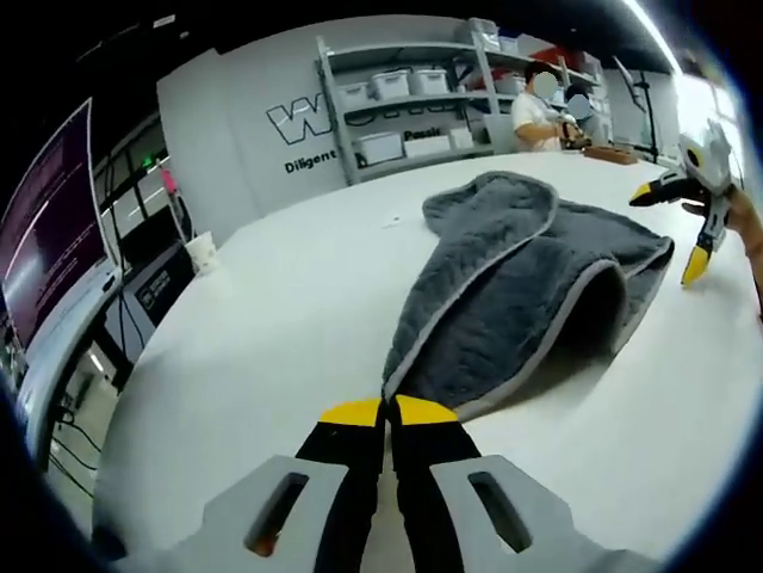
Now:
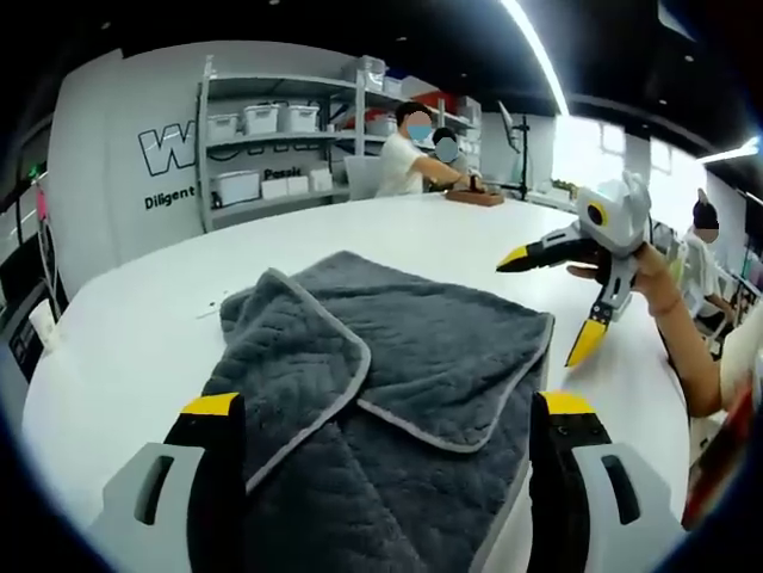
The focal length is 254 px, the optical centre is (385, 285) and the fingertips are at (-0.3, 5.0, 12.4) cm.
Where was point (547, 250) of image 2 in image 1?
[665, 187]
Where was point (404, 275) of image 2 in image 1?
[562, 200]
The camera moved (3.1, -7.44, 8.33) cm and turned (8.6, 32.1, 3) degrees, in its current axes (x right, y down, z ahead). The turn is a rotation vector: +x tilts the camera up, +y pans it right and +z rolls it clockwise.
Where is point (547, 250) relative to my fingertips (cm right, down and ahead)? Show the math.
Same point in image 1: (665, 187)
Lens distortion: too large to triangulate
Depth by eye ≈ 26.2 cm
Right of the camera ≈ 19.8 cm
Down from the camera ≈ -4.3 cm
From the fingertips = (right, down, depth) − fingertips = (19.8, -4.3, 26.2) − (-0.3, 5.0, 12.4) = (20.1, -9.3, 13.8) cm
Would the fingertips close on that exact spot? no
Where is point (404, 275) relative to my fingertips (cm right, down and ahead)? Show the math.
Same point in image 1: (562, 200)
Lens distortion: too large to triangulate
Depth by eye ≈ 36.9 cm
Right of the camera = (x − centre x) × depth ÷ focal length = (404 − 385) × 36.9 ÷ 254 = 2.8 cm
Down from the camera = (y − centre y) × depth ÷ focal length = (275 − 285) × 36.9 ÷ 254 = -1.5 cm
From the fingertips = (right, down, depth) − fingertips = (2.8, -1.5, 36.9) − (-0.3, 5.0, 12.4) = (3.1, -6.5, 24.5) cm
Would the fingertips close on that exact spot? no
